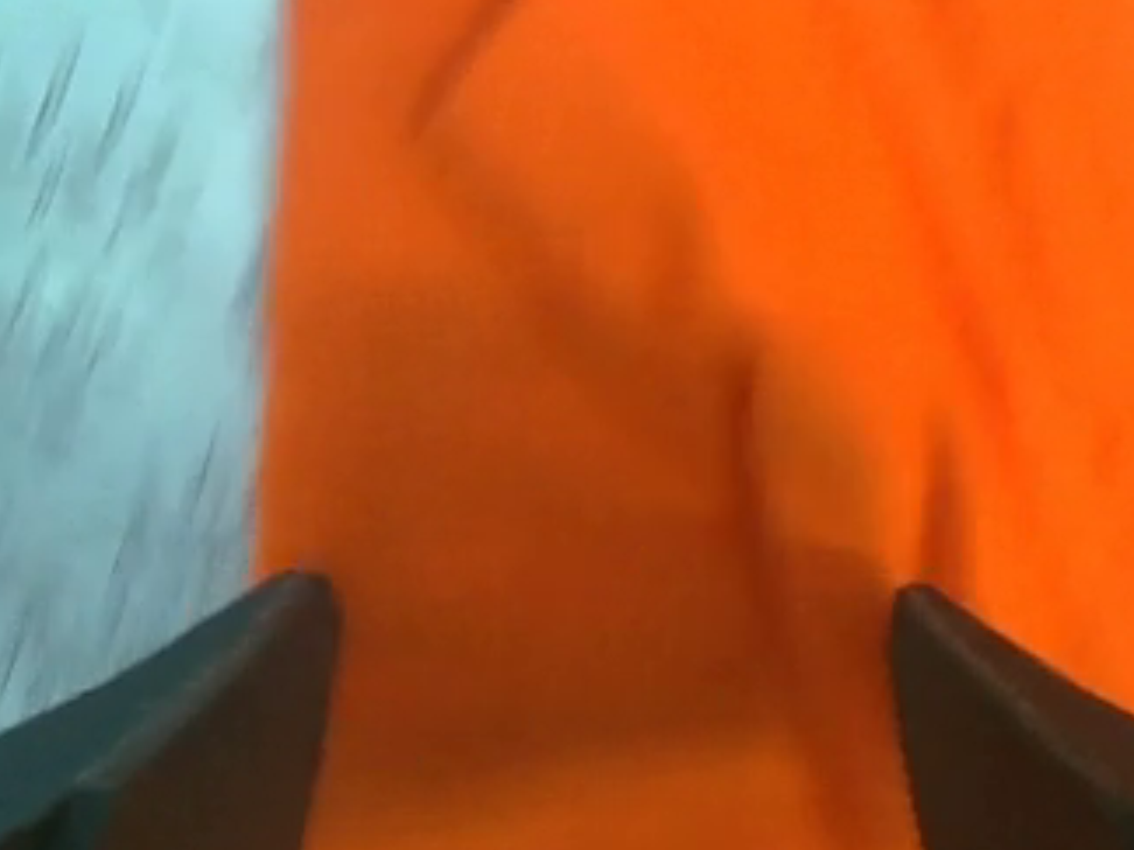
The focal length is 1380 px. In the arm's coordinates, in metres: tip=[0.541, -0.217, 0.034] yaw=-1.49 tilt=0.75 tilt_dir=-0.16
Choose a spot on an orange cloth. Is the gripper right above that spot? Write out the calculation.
Orange cloth: at (1072, 110)
Where the gripper would land: (582, 588)
Offset right in the picture ≈ 0.057 m
Offset up in the picture ≈ 0.056 m
Picture right, in the arm's axes = (cos(yaw), sin(yaw)) = (cos(-1.49), sin(-1.49)) = (0.081, -0.997)
Picture up, in the arm's axes = (-sin(yaw), cos(yaw)) = (0.997, 0.081)
Move = offset right × picture right + offset up × picture up = 0.057 × (0.081, -0.997) + 0.056 × (0.997, 0.081) = (0.060, -0.052) m
Target = tip + move = (0.541, -0.217) + (0.060, -0.052) = (0.601, -0.269) m
Distance to move = √(0.060² + (-0.052)²) = 0.079 m
Lined up (within 0.02 m)? 0.079 ≥ 0.02, so no
